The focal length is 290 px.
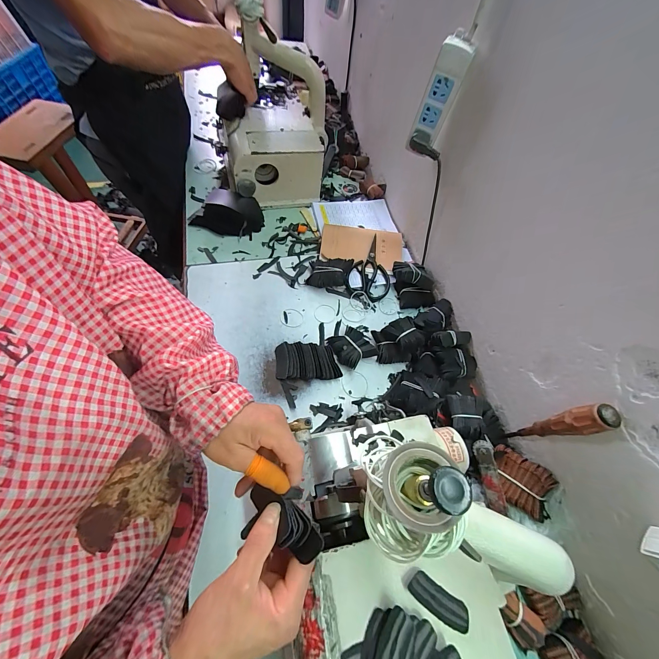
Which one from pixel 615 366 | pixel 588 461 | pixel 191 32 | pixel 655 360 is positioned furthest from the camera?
pixel 191 32

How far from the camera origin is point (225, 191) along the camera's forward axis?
2.313ft

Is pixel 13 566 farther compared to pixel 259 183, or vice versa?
pixel 259 183

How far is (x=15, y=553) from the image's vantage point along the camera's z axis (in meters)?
0.171

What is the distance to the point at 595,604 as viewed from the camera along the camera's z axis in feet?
1.334

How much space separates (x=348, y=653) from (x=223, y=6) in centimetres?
289.7

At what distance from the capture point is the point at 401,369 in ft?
1.942

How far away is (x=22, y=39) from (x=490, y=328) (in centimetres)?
262.3

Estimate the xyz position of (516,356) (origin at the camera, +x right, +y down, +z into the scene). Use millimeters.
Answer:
(305, 44, 473)

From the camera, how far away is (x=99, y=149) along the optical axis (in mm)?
689

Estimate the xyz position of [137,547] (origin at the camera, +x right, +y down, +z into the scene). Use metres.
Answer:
(-0.161, 0.182, 0.242)

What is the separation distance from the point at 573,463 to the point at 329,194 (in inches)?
30.79

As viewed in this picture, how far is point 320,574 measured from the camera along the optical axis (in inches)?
12.25

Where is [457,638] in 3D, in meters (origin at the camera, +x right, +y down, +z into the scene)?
(0.130, 0.315, 0.298)

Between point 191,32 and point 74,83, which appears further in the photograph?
point 74,83

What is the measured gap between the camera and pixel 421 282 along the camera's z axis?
2.112 ft

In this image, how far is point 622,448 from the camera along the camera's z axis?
34.5cm

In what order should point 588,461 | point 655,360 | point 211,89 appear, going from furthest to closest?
point 211,89
point 588,461
point 655,360

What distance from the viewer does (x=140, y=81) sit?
2.083ft

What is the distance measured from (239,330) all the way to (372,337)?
0.281m

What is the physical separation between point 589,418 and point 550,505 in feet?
0.586

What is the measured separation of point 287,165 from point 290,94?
250mm

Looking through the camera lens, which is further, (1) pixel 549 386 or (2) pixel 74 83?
(2) pixel 74 83
